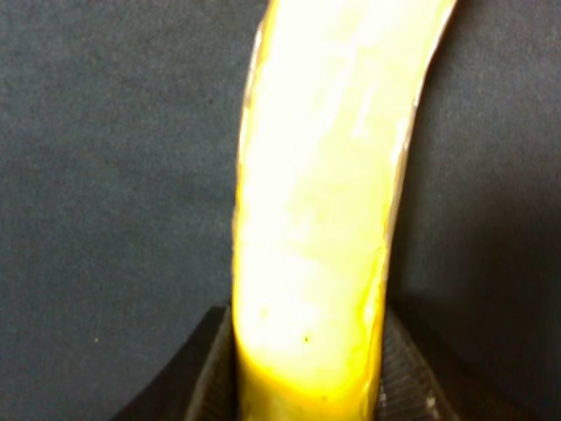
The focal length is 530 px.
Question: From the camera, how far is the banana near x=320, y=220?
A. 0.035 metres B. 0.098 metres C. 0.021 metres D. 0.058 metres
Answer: B

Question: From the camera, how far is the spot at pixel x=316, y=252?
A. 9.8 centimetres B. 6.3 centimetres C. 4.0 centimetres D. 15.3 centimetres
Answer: A

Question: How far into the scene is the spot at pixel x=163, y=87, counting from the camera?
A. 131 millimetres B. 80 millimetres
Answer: A

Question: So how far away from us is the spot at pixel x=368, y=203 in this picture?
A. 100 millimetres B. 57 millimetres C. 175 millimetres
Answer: A

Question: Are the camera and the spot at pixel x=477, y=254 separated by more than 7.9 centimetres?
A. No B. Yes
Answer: B

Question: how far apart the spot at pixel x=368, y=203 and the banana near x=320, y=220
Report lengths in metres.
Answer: 0.010 metres.

